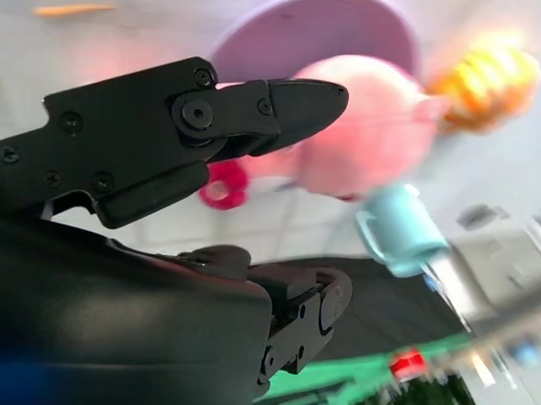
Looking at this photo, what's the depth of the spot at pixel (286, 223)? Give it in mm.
approx. 519 mm
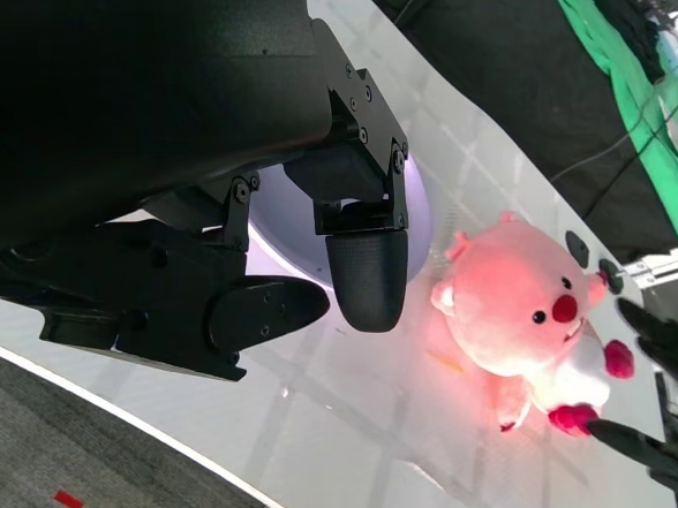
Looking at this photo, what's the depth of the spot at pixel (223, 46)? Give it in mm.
approx. 69 mm
